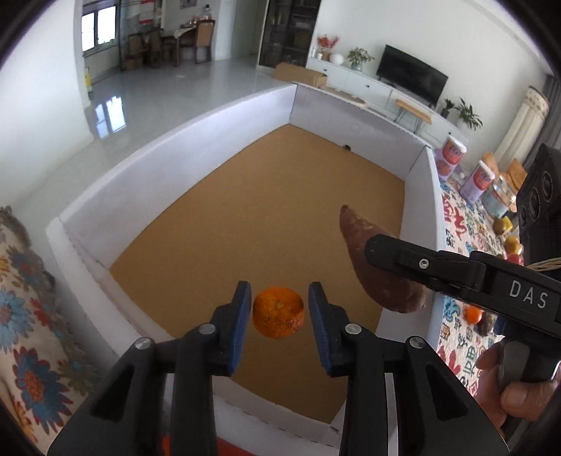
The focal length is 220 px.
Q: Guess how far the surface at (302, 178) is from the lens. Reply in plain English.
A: About 12.5 inches from the camera.
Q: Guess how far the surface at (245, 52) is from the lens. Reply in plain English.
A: About 113.6 inches from the camera.
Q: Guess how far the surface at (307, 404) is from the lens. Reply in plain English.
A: About 5.8 inches from the camera.
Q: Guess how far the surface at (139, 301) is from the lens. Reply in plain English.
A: About 6.9 inches from the camera.
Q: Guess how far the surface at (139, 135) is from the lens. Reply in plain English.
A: About 51.4 inches from the camera.
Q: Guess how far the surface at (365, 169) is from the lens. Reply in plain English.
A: About 14.5 inches from the camera.
